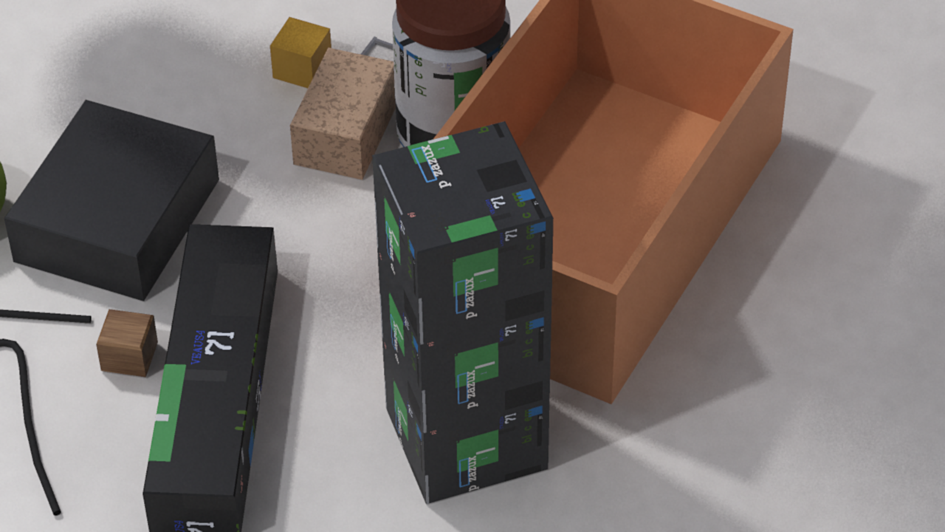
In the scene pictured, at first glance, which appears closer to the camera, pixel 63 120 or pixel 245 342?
pixel 245 342

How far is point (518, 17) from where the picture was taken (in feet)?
5.185

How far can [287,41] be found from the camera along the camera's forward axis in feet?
5.019

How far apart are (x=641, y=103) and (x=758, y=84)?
12.1cm

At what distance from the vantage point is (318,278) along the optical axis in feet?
4.739

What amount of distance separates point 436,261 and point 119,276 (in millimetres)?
281

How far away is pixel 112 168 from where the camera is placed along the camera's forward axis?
1.449 metres

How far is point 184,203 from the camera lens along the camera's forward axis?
1452 millimetres

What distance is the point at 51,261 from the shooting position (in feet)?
4.720

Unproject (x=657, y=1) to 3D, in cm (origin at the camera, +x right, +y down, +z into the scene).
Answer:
(10.4, -14.8, 147.4)

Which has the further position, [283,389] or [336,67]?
[336,67]

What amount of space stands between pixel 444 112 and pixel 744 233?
0.180 m

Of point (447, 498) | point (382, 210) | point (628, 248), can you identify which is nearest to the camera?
point (382, 210)

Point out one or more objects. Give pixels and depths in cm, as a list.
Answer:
- box (465, 309): 123.8 cm

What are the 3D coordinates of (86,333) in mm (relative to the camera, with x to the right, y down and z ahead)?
(-209, 36, 1420)

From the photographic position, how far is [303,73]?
153.4cm

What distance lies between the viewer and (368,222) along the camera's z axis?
1.472 meters

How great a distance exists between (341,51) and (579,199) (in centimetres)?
16.4
